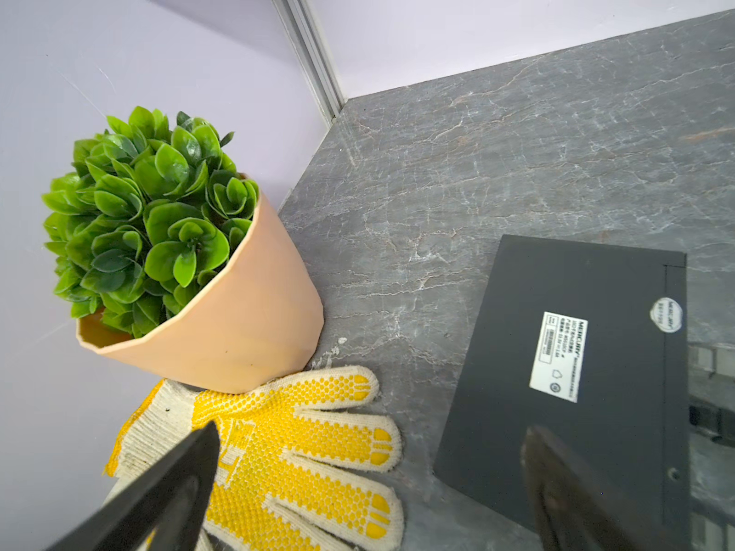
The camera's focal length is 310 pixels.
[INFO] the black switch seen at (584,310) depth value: 7.2 in
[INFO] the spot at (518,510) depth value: 6.0 in
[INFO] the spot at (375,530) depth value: 6.9 in
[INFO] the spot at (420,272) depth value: 10.7 in
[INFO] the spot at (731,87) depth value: 10.5 in
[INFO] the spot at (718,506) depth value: 5.6 in
